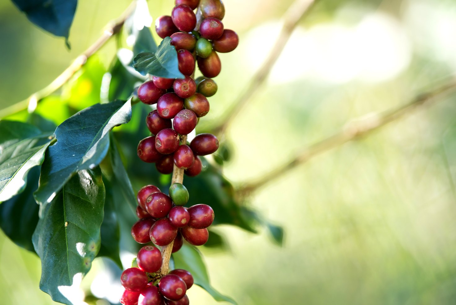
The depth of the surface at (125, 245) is 37.4cm.
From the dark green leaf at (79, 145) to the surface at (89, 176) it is 2.2cm.
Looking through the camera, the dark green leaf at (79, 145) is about 26.2cm away.
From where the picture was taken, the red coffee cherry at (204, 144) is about 28.0cm away.
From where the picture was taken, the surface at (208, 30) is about 27.6cm away.
